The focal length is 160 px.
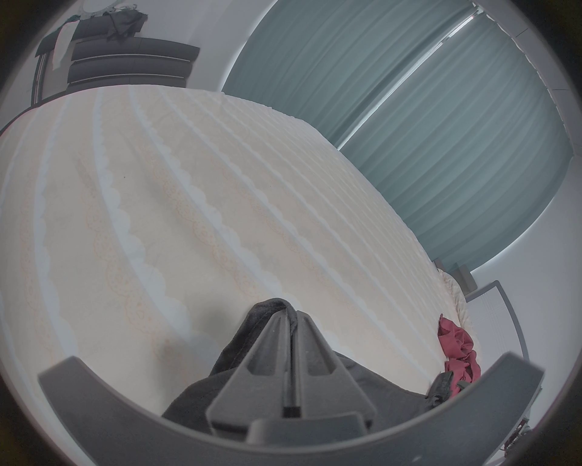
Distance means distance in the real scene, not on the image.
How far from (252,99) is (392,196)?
68.98 inches

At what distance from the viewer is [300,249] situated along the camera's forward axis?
0.19 meters

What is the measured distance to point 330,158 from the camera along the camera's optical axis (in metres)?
0.64

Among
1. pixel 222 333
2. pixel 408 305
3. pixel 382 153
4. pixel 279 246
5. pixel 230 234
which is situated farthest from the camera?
pixel 382 153

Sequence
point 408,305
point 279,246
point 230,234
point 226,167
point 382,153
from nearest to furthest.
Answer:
point 230,234 < point 279,246 < point 226,167 < point 408,305 < point 382,153

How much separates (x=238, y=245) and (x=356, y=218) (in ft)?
1.04

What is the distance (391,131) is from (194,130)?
4.538 ft

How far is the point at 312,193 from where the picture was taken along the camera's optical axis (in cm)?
30.8

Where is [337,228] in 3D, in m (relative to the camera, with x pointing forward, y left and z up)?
(0.280, -0.086, 0.007)

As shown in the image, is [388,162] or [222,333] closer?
[222,333]

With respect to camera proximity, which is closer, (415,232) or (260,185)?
(260,185)

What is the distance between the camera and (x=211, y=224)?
5.51 inches

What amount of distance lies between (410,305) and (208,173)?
1.539 feet

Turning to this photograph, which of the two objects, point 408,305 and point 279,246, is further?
point 408,305

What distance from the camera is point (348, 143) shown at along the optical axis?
118.6 centimetres

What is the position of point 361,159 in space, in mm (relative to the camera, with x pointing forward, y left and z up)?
(1193, -607, 621)

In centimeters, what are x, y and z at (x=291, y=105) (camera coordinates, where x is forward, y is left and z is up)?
(125.7, -1.3, 121.9)

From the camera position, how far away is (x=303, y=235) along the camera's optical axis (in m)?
0.21

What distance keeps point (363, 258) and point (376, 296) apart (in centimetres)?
7.5

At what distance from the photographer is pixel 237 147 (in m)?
0.25

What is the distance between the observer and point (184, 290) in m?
0.10

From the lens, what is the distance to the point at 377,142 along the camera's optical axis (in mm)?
1071

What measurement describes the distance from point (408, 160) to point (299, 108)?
3.499 ft
